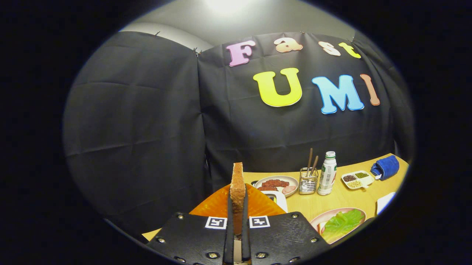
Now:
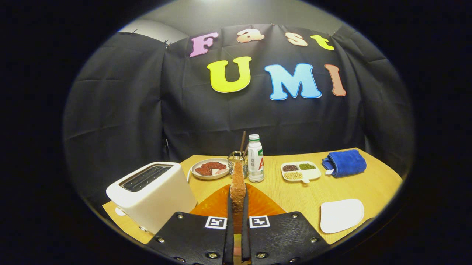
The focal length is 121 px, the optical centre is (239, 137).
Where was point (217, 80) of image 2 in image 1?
[267, 92]
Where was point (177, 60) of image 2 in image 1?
[215, 69]
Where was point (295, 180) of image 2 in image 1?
[357, 187]
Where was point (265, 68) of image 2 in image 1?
[312, 80]
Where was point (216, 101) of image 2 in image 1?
[268, 115]
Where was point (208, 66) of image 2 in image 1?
[255, 77]
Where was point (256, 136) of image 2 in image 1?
[333, 153]
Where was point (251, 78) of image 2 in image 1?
[302, 92]
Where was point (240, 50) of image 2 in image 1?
[283, 61]
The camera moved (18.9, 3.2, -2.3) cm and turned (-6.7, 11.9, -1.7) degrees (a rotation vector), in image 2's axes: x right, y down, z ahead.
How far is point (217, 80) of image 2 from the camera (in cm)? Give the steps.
In image 1: (267, 92)
Lens distortion: too large to triangulate
Depth by eye ≈ 69.5 cm
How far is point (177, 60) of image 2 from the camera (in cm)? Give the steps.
In image 1: (215, 69)
Lens distortion: too large to triangulate
Depth by eye ≈ 69.4 cm
